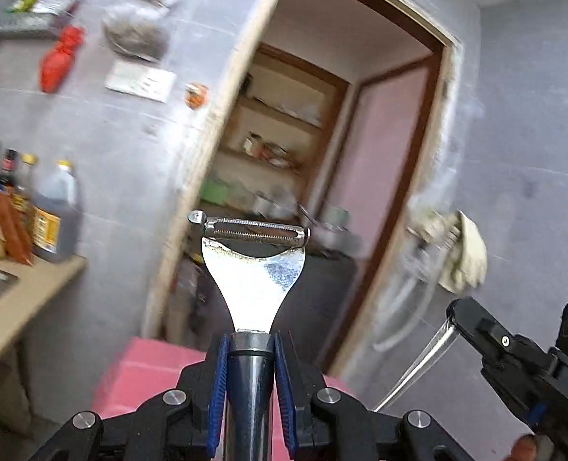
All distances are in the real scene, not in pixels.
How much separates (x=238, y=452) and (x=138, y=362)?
0.42 m

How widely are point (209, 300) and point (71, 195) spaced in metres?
1.26

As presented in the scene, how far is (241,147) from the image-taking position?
207.9cm

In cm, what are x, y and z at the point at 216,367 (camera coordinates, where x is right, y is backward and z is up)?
(-2.1, -8.9, -4.5)

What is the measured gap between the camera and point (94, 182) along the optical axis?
66.3 centimetres

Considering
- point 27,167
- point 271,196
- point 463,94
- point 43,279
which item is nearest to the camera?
point 43,279

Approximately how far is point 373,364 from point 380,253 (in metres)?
0.43

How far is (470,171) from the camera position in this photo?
0.92 meters

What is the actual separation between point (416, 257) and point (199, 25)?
0.93 m

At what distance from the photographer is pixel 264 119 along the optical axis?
2.13 metres

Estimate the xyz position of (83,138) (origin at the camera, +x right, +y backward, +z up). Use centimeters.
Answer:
(-51.0, -62.9, 25.9)

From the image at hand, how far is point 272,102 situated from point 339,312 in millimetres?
1543

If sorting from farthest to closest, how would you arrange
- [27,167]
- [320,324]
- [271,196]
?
[271,196] > [320,324] > [27,167]

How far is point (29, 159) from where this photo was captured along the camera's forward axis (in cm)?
56.4

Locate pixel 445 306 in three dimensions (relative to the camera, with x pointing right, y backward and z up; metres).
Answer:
(0.537, -0.858, -0.230)

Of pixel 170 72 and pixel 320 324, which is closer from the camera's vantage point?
pixel 170 72

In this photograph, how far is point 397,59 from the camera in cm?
158.9

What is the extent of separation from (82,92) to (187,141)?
1.099 feet

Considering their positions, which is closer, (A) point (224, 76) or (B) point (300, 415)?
(B) point (300, 415)

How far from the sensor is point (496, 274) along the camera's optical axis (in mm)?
720

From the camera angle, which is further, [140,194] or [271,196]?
[271,196]

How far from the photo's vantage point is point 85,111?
24.27 inches

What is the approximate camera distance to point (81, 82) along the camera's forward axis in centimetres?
59.3
